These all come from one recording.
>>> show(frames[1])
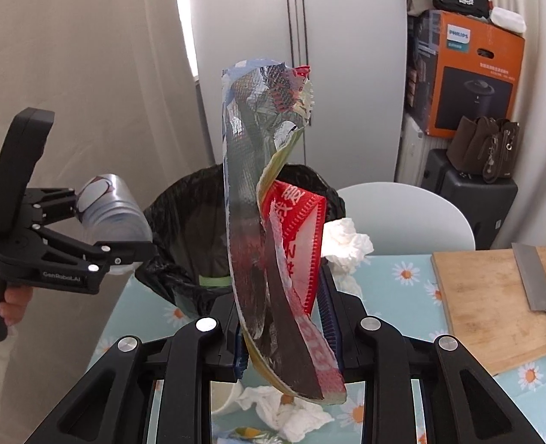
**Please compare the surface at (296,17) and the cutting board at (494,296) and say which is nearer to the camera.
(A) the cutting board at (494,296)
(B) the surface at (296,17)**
A

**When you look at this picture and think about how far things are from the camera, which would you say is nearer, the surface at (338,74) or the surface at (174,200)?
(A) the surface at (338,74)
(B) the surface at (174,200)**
B

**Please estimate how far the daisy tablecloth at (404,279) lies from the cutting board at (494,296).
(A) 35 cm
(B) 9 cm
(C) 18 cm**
C

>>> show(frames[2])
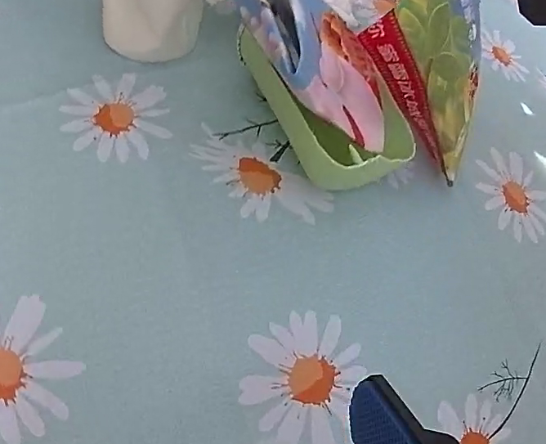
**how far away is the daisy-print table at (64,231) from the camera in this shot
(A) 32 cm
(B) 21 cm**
B

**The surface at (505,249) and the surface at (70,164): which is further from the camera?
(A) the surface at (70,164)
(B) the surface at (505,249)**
B

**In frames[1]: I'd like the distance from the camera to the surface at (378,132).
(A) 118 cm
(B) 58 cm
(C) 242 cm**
A

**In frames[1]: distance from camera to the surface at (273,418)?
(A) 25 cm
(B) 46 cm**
A

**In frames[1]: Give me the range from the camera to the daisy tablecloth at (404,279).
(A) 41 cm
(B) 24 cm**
A

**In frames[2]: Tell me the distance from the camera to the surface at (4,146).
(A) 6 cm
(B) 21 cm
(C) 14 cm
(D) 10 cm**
B

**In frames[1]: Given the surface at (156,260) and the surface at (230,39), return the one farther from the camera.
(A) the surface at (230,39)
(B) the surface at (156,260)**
A

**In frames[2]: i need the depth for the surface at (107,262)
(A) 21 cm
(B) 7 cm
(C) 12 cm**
A

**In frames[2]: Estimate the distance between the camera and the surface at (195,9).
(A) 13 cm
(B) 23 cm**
B

